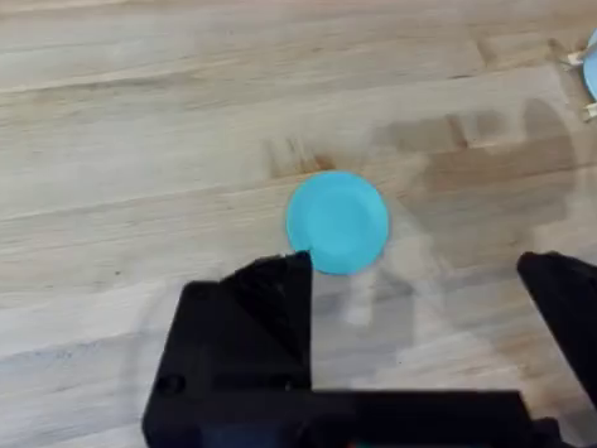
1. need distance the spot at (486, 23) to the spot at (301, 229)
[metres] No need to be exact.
I get 0.35 metres.
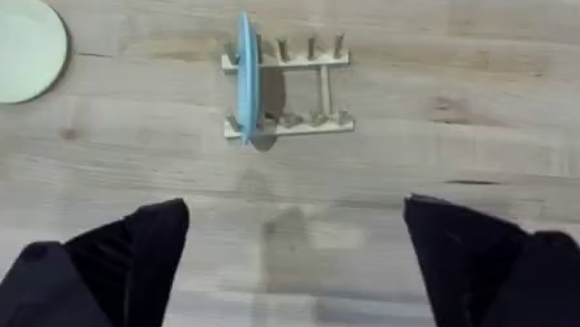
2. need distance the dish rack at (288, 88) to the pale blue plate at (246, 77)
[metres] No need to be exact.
I get 0.12 metres.
